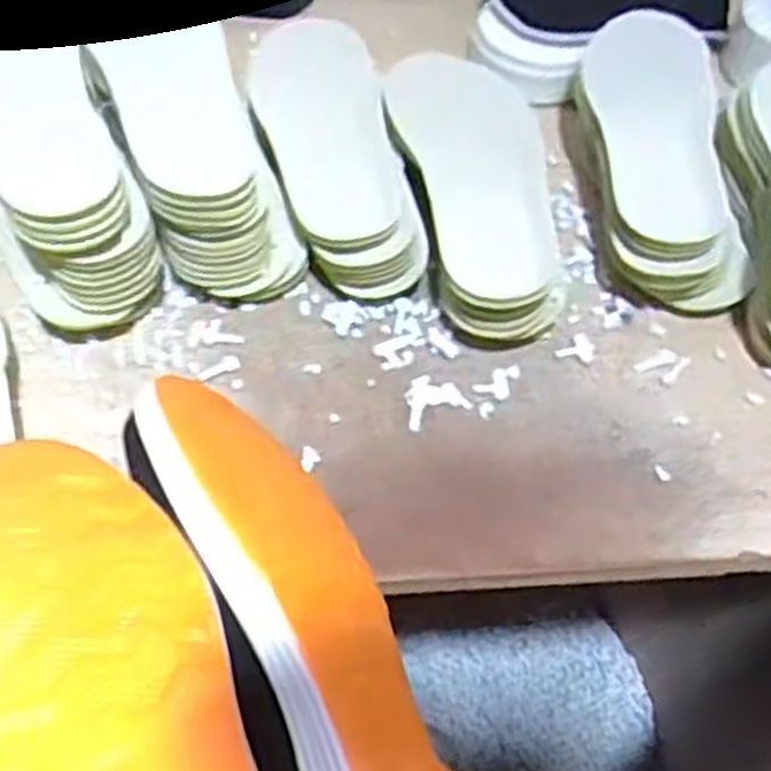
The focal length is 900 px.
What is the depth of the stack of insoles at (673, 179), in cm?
61.3
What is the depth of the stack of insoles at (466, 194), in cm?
59.8
